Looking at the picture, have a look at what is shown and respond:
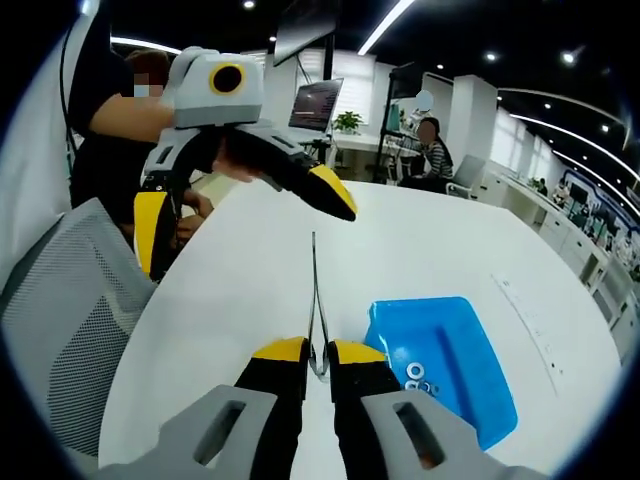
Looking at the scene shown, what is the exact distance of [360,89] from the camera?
125.61 inches

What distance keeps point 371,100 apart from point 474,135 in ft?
6.728

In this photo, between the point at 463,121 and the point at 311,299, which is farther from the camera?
the point at 463,121

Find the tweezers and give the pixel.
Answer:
(315, 290)

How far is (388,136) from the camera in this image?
5.905ft

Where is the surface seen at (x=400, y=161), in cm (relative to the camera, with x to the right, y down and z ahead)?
(80.6, -83.7, 193.6)

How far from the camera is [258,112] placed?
0.154 metres

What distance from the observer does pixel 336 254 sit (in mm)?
327

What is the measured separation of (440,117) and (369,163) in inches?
102.34

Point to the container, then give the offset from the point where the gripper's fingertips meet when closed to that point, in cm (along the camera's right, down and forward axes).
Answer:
(456,339), offset (14.8, 4.6, 5.9)

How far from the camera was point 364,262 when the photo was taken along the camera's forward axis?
316 mm

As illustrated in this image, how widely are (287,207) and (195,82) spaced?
0.356 m

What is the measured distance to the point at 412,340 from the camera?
0.201m

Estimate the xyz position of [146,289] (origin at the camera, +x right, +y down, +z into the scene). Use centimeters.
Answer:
(-24.0, 6.3, 21.1)

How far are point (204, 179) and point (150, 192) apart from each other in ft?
11.339

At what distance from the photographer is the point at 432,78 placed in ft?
9.288

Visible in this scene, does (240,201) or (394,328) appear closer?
(394,328)

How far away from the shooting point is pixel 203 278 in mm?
254

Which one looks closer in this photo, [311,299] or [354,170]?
[311,299]
